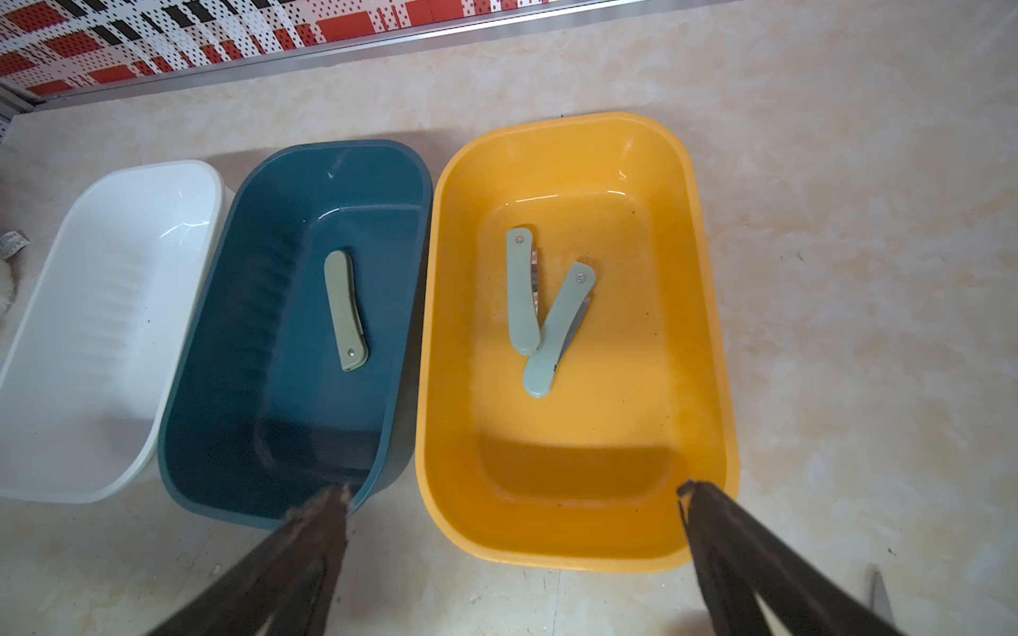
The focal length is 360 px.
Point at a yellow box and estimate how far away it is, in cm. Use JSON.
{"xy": [549, 480], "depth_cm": 24.1}
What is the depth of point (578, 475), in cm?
23.8
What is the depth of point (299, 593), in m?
0.082
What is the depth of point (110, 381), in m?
0.326
